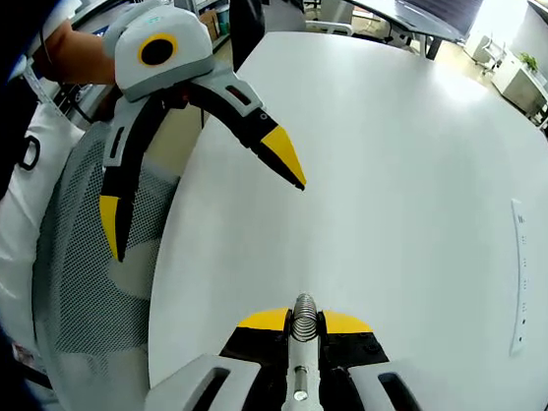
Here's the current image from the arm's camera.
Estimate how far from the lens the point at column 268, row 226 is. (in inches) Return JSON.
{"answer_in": 9.2}
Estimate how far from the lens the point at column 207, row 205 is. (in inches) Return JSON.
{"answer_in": 10.0}
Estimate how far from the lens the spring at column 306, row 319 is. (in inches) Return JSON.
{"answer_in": 3.9}
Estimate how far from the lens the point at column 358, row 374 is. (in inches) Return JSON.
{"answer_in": 1.8}
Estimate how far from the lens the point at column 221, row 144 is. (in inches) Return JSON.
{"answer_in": 11.3}
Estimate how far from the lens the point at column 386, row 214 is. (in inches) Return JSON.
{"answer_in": 8.7}
